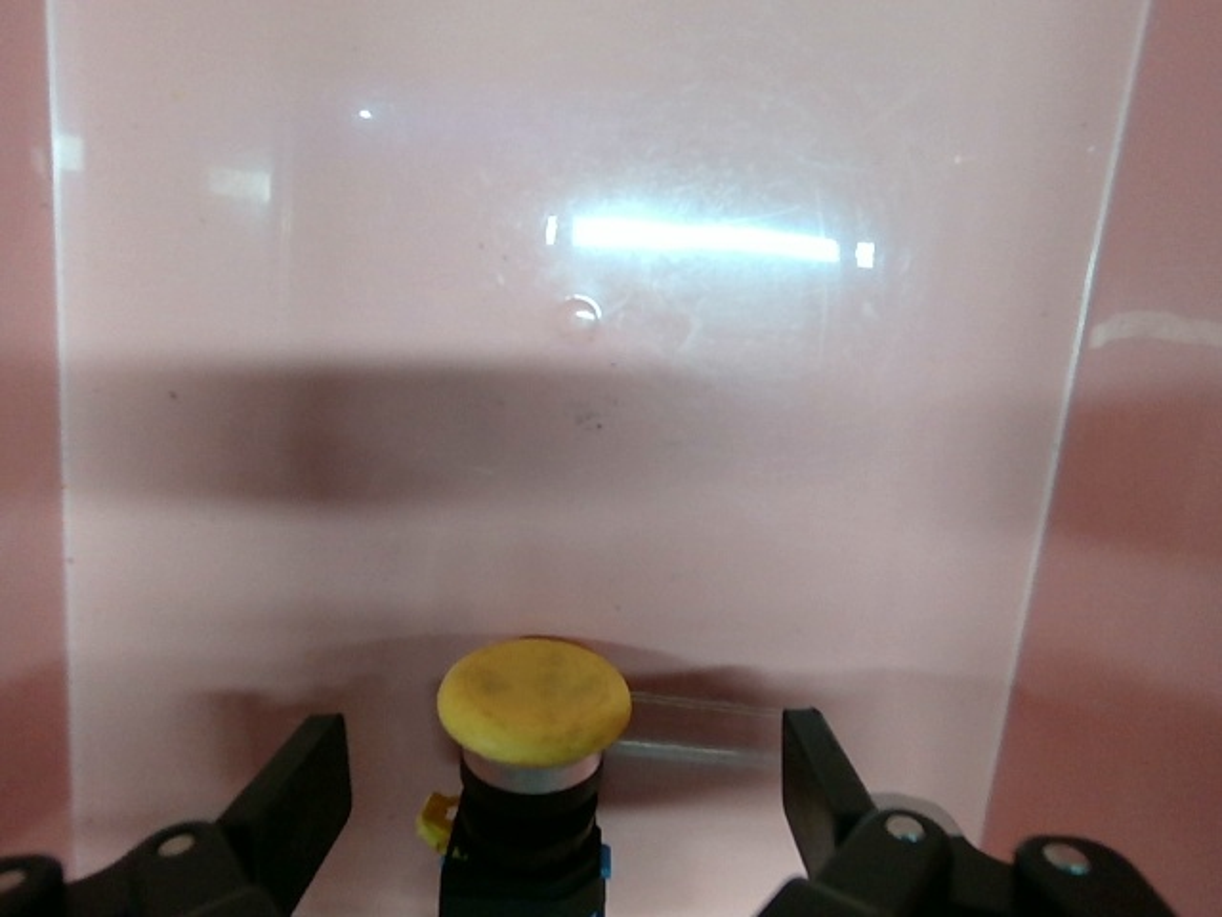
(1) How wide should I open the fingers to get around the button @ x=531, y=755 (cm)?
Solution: 3.9 centimeters
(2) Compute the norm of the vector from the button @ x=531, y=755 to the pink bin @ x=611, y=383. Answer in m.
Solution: 0.078 meters
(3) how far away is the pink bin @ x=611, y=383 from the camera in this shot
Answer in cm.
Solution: 16.3 centimeters
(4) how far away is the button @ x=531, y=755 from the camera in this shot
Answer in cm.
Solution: 14.0 centimeters
